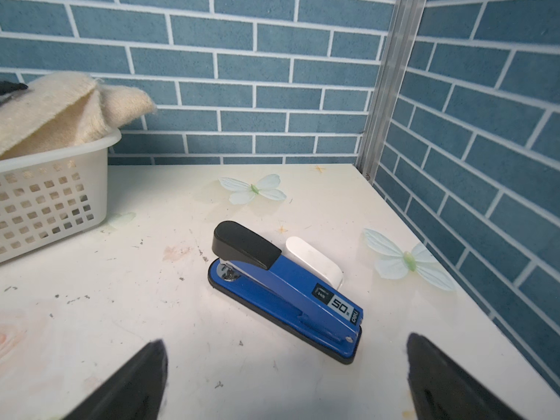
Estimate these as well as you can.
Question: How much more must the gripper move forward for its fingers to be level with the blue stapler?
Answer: 8.9cm

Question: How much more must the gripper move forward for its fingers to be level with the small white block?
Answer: 12.4cm

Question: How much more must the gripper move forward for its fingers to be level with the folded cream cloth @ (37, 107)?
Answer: 18.7cm

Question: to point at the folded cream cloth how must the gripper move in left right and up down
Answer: left: 23.3cm; up: 5.9cm

